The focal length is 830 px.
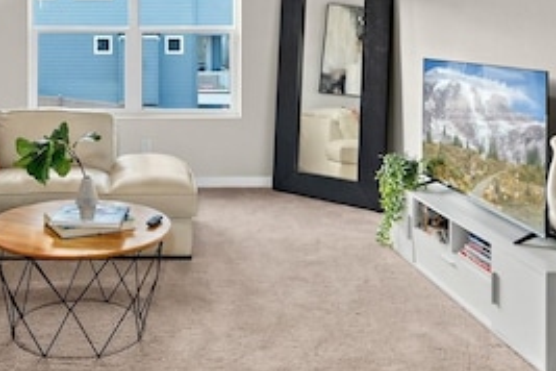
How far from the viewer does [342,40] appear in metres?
6.70

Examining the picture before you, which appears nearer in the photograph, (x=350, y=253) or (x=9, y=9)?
(x=350, y=253)

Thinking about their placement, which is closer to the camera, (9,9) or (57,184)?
(57,184)

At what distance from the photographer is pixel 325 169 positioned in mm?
6771

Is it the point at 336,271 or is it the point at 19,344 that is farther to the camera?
the point at 336,271

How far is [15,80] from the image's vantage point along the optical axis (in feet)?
22.6

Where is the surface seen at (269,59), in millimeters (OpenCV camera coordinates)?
(-83, -1080, 7202)

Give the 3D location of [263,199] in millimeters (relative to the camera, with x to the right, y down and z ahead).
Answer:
(-129, 108, 6771)

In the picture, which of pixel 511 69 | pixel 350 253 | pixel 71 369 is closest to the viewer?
pixel 71 369

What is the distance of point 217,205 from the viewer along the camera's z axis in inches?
254

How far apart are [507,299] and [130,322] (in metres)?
1.59

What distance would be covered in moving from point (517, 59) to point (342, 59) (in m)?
2.24

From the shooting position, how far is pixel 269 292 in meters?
4.23

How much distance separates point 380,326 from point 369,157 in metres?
2.81

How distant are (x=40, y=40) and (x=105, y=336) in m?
4.22

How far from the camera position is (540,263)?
3.42 metres

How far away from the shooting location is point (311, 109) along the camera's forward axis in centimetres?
692

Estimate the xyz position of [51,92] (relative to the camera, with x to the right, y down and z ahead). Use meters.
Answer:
(-1.99, -0.82, 7.11)

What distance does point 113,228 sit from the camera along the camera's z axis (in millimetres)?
3440

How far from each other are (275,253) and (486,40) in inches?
67.5

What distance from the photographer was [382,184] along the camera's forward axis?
525 cm

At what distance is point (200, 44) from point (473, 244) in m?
3.72

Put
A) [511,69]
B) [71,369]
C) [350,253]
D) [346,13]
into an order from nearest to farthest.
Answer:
1. [71,369]
2. [511,69]
3. [350,253]
4. [346,13]
